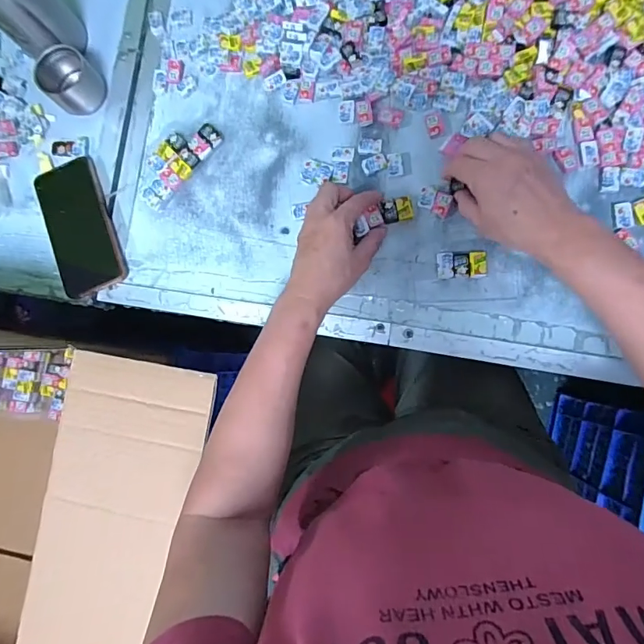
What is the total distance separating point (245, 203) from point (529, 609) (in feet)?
1.527

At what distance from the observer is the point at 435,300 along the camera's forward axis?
0.494 metres

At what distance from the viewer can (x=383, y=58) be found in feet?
1.661

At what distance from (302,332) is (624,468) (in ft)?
2.158

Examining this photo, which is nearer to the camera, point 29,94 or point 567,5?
point 567,5

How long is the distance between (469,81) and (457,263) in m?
0.205

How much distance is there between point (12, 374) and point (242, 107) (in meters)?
0.568

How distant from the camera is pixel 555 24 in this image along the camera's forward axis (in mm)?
477

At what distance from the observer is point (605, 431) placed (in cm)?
85.3

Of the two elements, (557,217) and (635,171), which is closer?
(557,217)

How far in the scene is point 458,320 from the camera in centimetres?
48.8

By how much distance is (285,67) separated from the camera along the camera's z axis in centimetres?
52.6

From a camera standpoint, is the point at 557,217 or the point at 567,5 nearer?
the point at 557,217

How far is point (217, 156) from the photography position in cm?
54.0

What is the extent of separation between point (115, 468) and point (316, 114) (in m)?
0.464

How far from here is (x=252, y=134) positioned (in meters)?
0.540

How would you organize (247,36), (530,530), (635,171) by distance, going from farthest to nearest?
(247,36) > (635,171) > (530,530)

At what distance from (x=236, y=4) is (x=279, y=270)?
326mm

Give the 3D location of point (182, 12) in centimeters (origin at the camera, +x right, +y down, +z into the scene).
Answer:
(-17.5, -38.7, 55.8)

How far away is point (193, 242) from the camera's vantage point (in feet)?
1.770

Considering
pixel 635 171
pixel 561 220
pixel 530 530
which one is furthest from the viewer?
pixel 635 171

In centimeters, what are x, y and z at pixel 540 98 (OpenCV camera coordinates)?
(23.7, -24.2, 48.3)

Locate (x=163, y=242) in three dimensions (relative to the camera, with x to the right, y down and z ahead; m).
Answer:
(-0.193, -0.096, 0.544)
